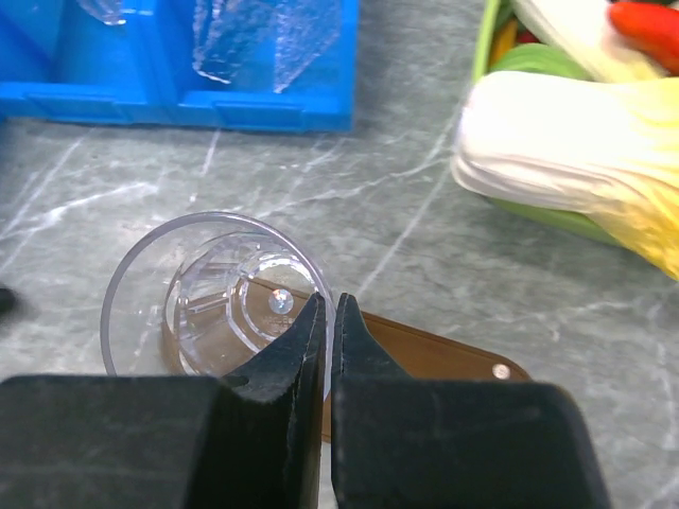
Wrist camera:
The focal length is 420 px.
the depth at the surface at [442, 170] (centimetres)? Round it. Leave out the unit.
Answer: 39
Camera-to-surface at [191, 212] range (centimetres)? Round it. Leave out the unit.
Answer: 37
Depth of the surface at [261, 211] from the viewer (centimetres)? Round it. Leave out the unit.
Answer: 37
